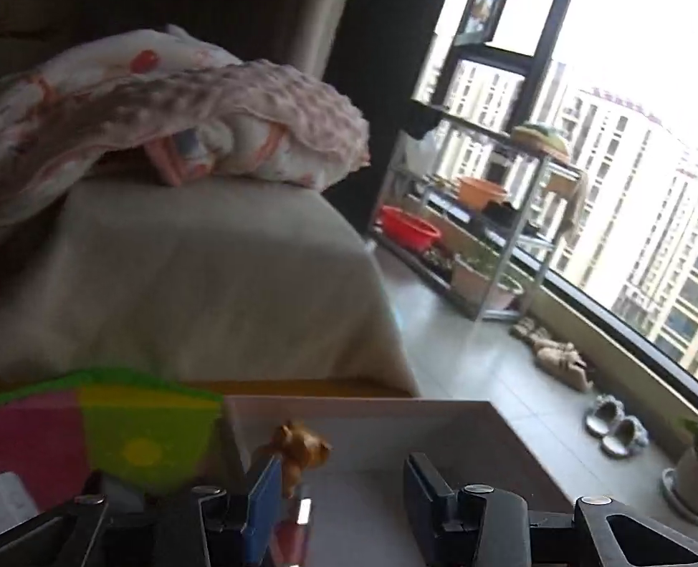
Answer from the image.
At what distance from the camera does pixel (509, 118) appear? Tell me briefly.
2.64 metres, roughly.

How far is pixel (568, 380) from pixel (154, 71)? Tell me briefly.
roughly 1.92 metres

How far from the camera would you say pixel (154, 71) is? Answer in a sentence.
The depth is 0.42 metres.

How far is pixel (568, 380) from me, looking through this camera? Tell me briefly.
Roughly 1.95 metres from the viewpoint.

